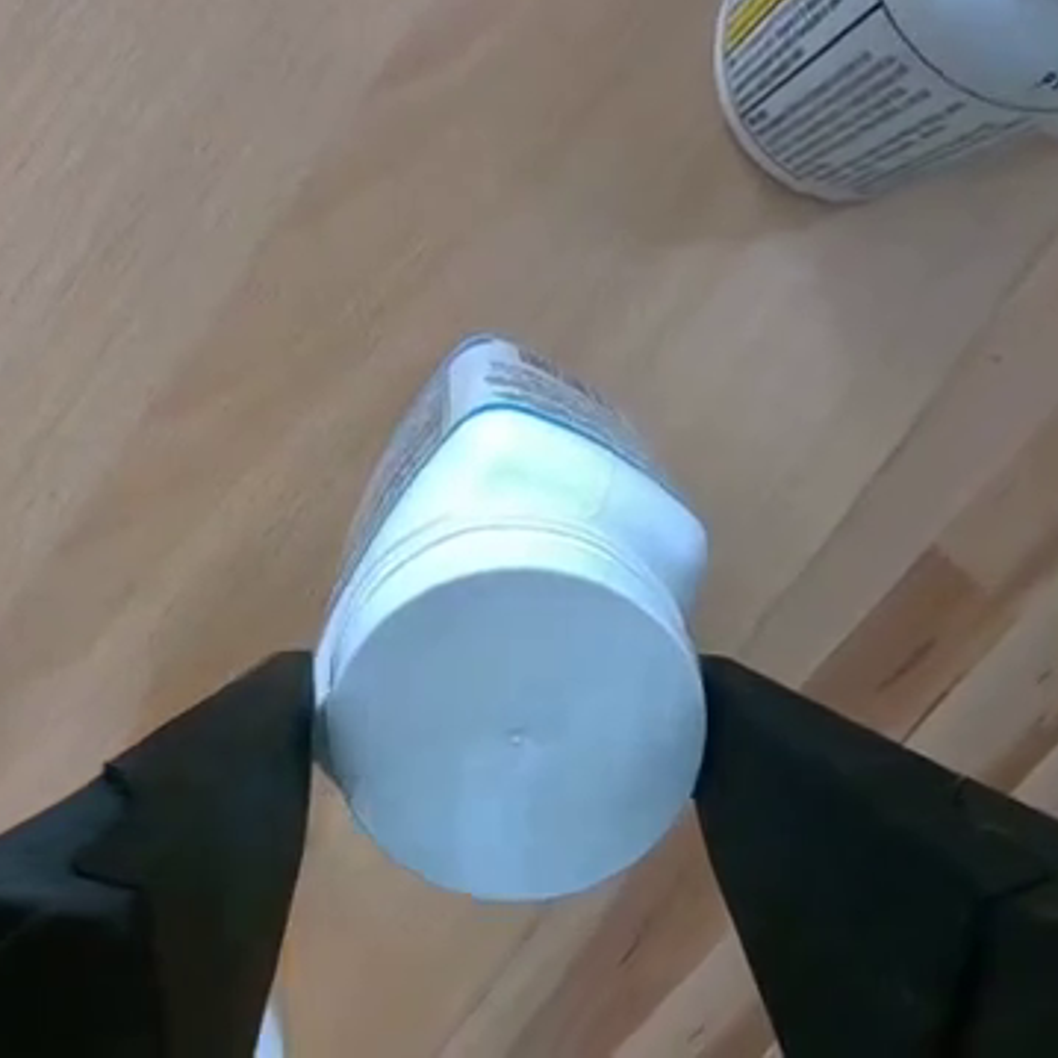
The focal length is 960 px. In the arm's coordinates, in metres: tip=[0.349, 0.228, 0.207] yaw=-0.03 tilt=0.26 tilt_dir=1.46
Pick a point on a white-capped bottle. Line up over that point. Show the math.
White-capped bottle: at (505, 664)
Going straight down, the gripper lands at: (519, 702)
Offset right in the picture: about -0.003 m
Offset up in the picture: about 0.009 m
Picture right, in the arm's axes = (cos(yaw), sin(yaw)) = (cos(-0.03), sin(-0.03)) = (1.000, -0.030)
Picture up, in the arm's axes = (-sin(yaw), cos(yaw)) = (0.030, 1.000)
Move = offset right * picture right + offset up * picture up = -0.003 * (1.000, -0.030) + 0.009 * (0.030, 1.000) = (-0.003, 0.009) m
New position = tip + move = (0.349, 0.228) + (-0.003, 0.009) = (0.346, 0.237) m
Distance to move = sqrt((-0.003)^2 + 0.009^2) = 0.009 m
Lined up to begin with (within 0.02 m)? 0.009 < 0.02, so yes
